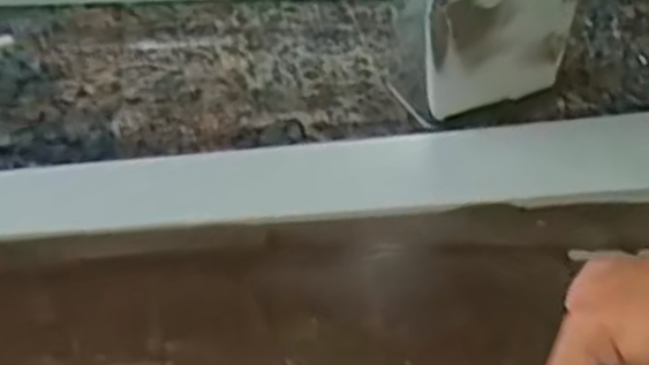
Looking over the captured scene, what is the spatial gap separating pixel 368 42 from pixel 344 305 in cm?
45.7

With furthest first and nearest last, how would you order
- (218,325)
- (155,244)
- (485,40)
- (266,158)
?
1. (266,158)
2. (485,40)
3. (155,244)
4. (218,325)

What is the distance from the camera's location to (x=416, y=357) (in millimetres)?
554

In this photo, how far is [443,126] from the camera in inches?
33.18

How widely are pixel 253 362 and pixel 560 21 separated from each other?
1.582 feet

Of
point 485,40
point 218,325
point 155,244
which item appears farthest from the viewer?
point 485,40

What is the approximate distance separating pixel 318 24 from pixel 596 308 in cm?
64.5

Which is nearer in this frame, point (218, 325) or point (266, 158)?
point (218, 325)

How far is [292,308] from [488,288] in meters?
0.14

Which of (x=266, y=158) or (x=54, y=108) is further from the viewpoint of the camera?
(x=266, y=158)

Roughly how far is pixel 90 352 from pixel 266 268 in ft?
0.47

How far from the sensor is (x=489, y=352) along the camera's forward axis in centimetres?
55.8

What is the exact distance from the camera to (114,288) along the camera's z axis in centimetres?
59.5

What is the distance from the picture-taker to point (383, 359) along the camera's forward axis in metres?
0.55

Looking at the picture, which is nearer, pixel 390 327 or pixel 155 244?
pixel 390 327

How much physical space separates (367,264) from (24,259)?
23.8 centimetres

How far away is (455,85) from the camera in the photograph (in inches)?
32.10

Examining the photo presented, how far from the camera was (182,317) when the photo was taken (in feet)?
1.89

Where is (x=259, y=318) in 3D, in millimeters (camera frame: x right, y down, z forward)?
(-41, 90, 582)

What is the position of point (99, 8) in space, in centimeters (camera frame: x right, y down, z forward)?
(-24.6, -19.4, 99.5)

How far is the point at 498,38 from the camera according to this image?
31.85 inches

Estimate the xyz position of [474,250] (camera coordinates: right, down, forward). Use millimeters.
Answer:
(119, 54, 674)

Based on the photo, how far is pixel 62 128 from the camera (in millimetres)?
806
